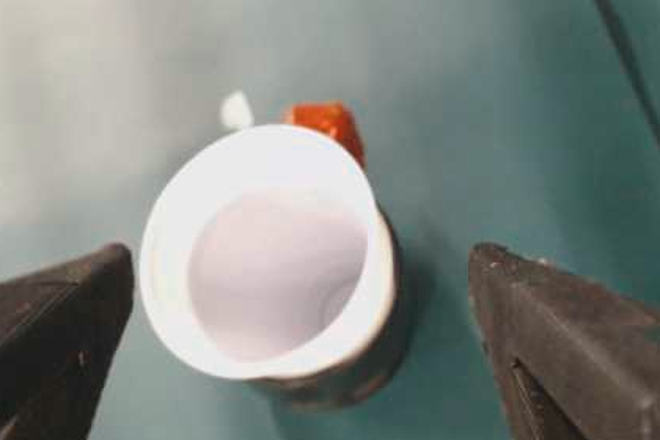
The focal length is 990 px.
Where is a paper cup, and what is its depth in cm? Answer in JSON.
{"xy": [271, 271], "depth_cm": 33.9}
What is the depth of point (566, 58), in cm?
38.8
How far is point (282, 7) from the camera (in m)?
0.42
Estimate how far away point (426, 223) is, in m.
0.38
